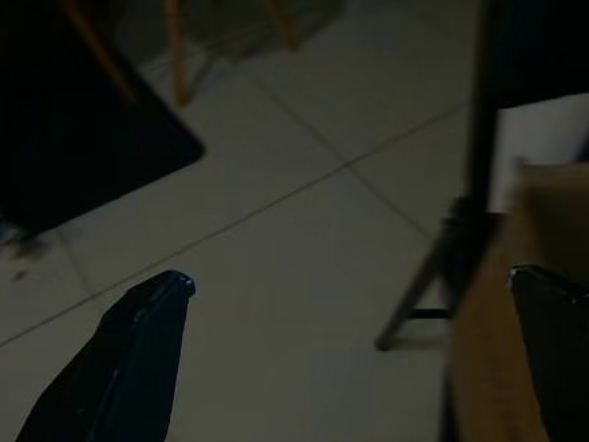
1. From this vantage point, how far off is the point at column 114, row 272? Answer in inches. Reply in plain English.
The point at column 114, row 272 sits 38 in from the camera.
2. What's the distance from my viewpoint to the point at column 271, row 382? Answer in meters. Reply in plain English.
The distance from the camera to the point at column 271, row 382 is 0.86 m.
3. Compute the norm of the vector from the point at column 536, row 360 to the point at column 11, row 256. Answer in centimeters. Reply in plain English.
The real-world distance between the point at column 536, row 360 and the point at column 11, row 256 is approximately 104 cm.
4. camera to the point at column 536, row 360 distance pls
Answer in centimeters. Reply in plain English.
The distance between the lens and the point at column 536, row 360 is 10 cm.
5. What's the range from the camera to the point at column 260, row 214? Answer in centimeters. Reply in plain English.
The camera is separated from the point at column 260, row 214 by 105 cm.
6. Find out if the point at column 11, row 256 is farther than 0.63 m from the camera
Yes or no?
Yes
